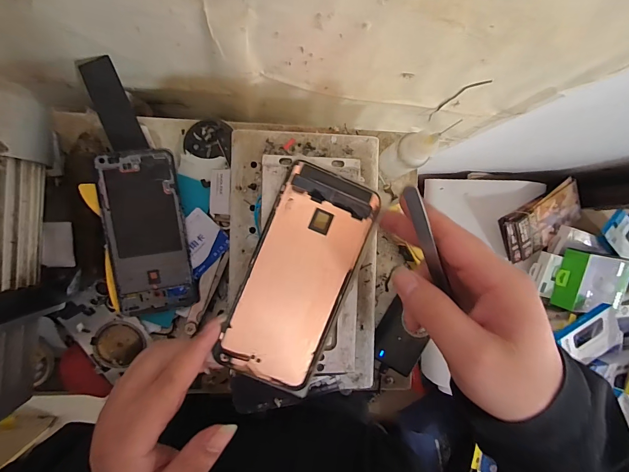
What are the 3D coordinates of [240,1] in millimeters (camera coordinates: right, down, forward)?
(-60, -191, 268)

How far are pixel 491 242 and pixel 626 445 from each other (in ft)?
2.43

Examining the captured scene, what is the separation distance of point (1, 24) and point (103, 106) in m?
0.10

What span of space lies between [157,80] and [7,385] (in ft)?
1.12

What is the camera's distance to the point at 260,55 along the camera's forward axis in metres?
0.34

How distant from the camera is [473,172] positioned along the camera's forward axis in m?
0.87

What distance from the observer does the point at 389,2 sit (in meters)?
0.26

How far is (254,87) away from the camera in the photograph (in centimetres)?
40.3

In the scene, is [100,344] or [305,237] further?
[100,344]

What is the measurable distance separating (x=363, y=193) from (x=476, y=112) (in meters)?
0.33

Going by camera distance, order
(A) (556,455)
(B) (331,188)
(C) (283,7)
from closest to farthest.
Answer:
(A) (556,455), (B) (331,188), (C) (283,7)

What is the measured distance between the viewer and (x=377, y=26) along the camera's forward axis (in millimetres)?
291

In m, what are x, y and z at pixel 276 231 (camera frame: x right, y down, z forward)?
(-0.029, -0.004, 0.245)

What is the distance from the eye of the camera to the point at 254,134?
29.5cm

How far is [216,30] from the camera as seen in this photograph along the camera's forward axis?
303 mm

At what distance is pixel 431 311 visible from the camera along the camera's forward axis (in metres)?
0.19

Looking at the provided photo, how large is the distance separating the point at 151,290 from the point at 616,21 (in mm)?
488

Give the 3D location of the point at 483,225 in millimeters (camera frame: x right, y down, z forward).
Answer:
(437, -28, 851)

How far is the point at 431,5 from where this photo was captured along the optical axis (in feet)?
0.86

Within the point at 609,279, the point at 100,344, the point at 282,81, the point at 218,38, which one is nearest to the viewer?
the point at 218,38

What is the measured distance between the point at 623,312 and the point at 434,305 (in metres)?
1.04

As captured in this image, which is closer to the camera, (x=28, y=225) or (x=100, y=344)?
(x=28, y=225)

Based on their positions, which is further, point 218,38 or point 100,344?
point 100,344
